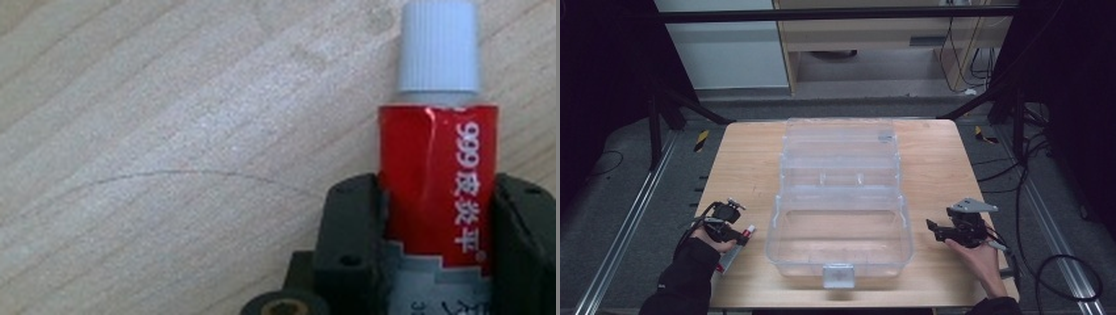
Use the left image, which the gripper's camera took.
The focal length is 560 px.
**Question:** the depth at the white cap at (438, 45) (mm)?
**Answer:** 88 mm

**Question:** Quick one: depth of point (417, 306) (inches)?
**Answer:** 3.4 in

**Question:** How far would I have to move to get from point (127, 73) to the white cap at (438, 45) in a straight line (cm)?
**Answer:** 6.4 cm

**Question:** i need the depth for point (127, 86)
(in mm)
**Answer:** 120 mm

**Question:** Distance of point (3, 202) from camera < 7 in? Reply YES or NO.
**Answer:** YES

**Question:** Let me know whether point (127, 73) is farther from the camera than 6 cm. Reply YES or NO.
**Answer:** YES

